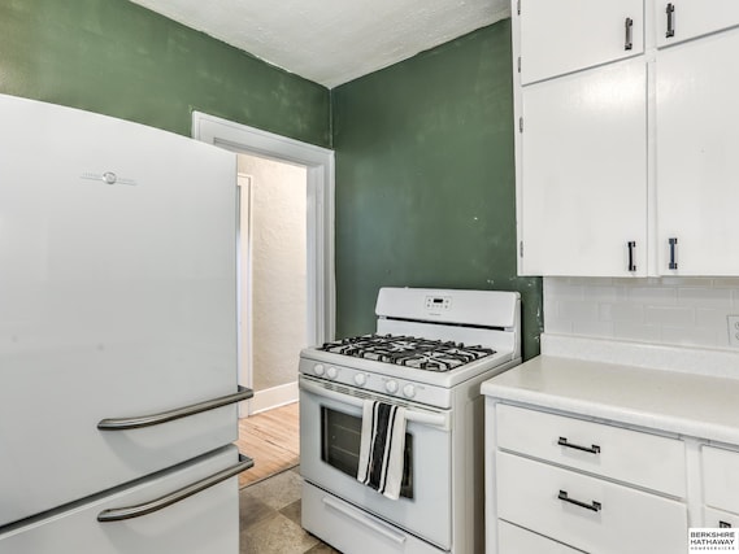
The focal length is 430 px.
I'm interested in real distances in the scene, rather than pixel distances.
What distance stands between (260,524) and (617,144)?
7.57 ft

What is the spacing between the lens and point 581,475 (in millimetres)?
1280

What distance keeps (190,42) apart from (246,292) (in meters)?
1.95

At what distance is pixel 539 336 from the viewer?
195 cm

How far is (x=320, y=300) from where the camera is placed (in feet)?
9.24

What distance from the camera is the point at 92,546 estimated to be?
1128 mm

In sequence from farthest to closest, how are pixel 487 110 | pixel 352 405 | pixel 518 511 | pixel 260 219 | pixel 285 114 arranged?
pixel 260 219 > pixel 285 114 > pixel 487 110 > pixel 352 405 > pixel 518 511

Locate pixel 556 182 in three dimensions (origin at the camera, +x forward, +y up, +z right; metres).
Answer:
(1.57, 0.35, 0.68)

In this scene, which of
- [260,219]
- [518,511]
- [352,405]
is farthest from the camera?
[260,219]

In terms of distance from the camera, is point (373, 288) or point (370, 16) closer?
point (370, 16)

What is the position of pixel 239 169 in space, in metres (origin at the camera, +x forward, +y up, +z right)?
(3.54, 0.89, -1.07)

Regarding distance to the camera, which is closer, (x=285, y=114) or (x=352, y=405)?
(x=352, y=405)

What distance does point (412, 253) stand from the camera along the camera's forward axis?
2.44m

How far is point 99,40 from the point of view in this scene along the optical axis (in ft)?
5.99

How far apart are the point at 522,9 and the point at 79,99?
1801 millimetres

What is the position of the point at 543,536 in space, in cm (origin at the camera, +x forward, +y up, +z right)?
(136, -82, 55)

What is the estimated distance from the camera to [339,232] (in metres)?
2.81

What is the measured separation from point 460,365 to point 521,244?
524 mm

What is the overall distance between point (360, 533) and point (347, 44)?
7.77 feet

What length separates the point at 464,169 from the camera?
2.22 m

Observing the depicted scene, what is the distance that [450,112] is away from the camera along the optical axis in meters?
2.26

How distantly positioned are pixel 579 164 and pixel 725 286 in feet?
2.23

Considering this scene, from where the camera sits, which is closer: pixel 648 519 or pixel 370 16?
pixel 648 519
